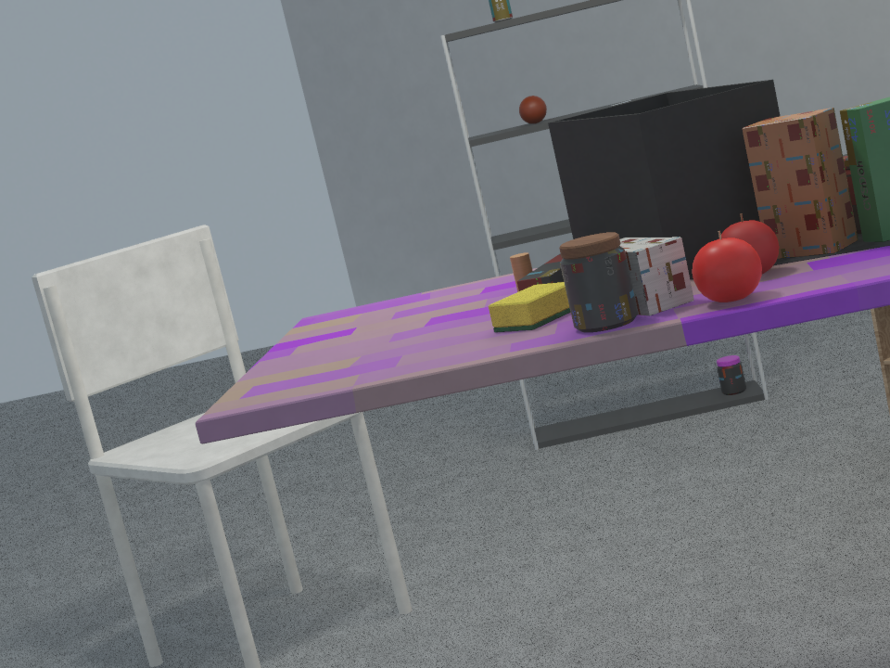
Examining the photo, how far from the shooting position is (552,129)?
6.945ft

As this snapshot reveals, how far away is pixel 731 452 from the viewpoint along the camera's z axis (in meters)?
3.544

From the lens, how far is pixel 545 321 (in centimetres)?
180.1

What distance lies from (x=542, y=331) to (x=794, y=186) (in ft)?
1.223

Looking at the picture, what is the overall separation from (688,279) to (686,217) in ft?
0.579

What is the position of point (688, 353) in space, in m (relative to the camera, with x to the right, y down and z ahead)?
(0.783, 0.061, 4.668)

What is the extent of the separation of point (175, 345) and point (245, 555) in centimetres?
77.2

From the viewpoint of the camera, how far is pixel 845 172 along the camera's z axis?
1891 mm

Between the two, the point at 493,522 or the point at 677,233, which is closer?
the point at 677,233

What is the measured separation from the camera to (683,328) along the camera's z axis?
1631 millimetres

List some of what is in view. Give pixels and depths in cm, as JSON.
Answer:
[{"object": "jar", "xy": [598, 282], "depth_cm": 166.4}, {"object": "sponge", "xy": [529, 308], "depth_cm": 178.0}]

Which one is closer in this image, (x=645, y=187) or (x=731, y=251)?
(x=731, y=251)

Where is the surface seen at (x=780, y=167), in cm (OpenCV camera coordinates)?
(42.1, -20.9, 182.4)

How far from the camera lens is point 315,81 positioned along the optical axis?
22.982 feet

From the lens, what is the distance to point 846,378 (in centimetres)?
394.3

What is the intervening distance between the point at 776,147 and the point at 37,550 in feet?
9.644

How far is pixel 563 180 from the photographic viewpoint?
6.988ft

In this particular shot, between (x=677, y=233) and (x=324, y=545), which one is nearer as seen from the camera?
(x=677, y=233)
